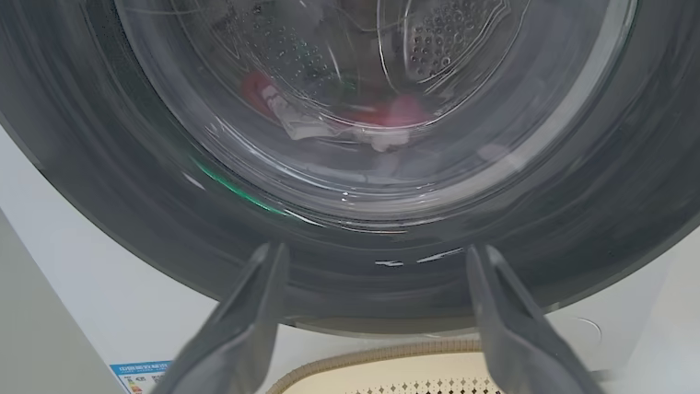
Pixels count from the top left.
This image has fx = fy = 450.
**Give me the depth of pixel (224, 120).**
13.7 inches

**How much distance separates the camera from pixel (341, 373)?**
16.7 inches

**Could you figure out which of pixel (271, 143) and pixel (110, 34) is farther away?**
pixel (271, 143)

